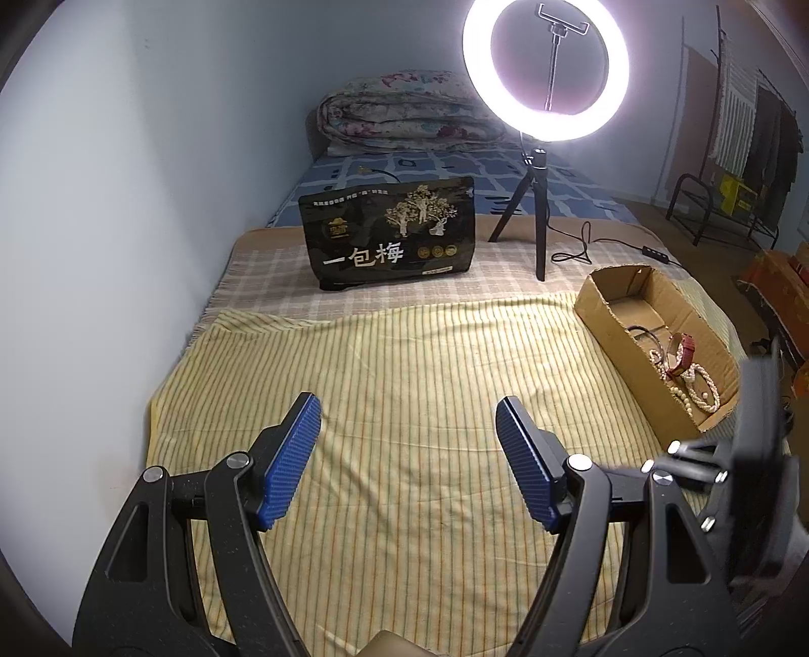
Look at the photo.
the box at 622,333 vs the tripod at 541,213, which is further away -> tripod
